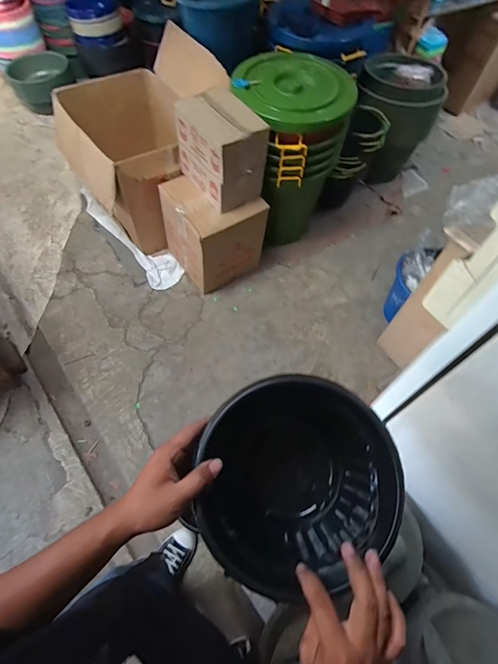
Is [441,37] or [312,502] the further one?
[441,37]

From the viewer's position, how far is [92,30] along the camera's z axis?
6.712ft

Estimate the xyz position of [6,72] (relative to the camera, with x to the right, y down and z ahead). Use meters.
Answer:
(-1.436, -1.533, 2.082)

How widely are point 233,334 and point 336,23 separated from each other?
4.603 feet

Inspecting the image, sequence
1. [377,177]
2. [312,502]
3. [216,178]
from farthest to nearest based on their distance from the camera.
[377,177], [216,178], [312,502]

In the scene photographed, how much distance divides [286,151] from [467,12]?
161.6cm

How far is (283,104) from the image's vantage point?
4.374 feet

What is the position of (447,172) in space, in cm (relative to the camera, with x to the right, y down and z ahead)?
(117.1, -93.7, 207.5)

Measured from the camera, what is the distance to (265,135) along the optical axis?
1228mm

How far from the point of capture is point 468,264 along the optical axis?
42.6cm

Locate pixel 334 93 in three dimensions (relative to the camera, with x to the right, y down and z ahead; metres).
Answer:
(0.322, -0.891, 1.319)

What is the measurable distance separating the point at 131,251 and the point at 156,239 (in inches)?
5.48

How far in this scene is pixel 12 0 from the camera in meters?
1.919

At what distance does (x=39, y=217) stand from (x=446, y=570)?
7.267 feet

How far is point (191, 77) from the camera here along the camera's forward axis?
1627 mm

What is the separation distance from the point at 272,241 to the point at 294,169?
1.538ft

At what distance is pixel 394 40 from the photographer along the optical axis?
184.8 centimetres

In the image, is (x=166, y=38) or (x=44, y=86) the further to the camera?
(x=44, y=86)

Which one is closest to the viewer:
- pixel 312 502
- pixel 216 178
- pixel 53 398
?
pixel 312 502

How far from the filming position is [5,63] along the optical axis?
2060 millimetres

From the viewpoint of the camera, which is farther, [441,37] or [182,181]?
[441,37]

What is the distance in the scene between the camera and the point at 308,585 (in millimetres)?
355

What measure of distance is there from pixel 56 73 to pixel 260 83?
5.401 ft
